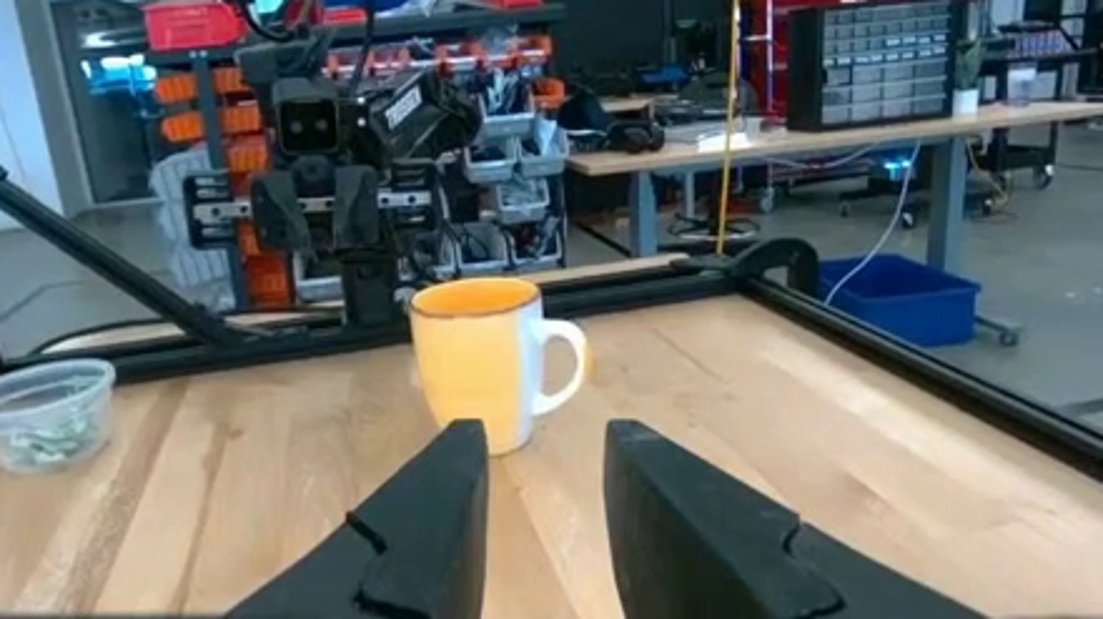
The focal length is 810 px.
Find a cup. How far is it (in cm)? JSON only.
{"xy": [485, 359], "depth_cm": 50.2}
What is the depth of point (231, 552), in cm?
45.5
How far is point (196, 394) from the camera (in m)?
0.700
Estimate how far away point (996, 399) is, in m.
0.502
